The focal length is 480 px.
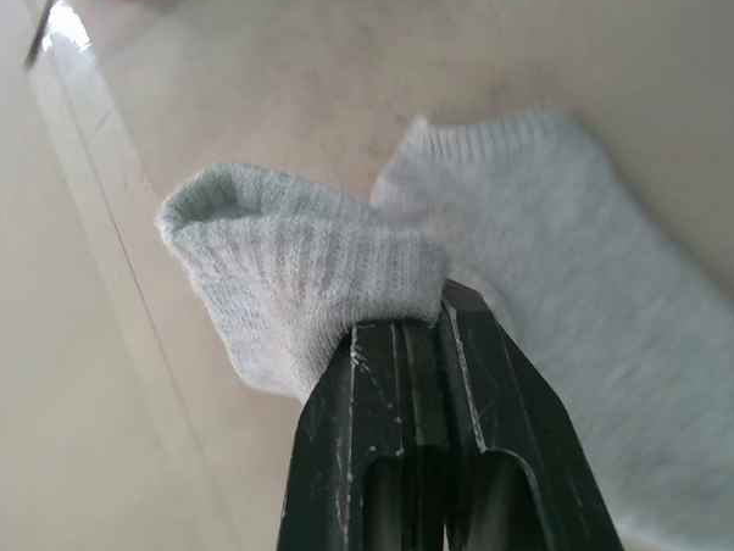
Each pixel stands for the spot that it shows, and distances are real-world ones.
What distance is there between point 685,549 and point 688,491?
0.017 m

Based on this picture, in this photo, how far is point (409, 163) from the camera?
0.206 m

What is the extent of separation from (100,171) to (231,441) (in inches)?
7.90

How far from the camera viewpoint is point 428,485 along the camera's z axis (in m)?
0.060

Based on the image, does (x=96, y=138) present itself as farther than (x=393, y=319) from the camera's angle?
Yes

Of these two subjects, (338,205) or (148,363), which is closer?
(338,205)

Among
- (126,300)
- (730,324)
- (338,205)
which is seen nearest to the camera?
(338,205)

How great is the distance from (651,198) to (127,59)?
326 mm

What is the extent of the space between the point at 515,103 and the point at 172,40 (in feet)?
0.743

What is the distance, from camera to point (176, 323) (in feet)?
0.840

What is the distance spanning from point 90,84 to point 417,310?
36.0cm

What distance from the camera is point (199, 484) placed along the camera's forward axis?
23.0 cm

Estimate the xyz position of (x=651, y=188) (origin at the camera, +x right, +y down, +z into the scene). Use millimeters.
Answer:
(100, -31, 168)

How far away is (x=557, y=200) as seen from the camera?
0.593 ft

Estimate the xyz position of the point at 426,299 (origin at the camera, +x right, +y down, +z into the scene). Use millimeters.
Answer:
(9, 4, 73)

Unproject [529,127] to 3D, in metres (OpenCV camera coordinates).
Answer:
(0.065, -0.059, 0.191)

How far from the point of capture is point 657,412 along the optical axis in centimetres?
15.4

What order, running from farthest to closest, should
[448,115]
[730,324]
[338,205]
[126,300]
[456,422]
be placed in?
[126,300]
[448,115]
[730,324]
[338,205]
[456,422]

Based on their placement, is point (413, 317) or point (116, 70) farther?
point (116, 70)

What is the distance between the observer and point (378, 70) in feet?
0.750

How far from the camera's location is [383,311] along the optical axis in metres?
0.071

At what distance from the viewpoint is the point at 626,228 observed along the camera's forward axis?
16.9 cm

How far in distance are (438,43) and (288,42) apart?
0.285ft
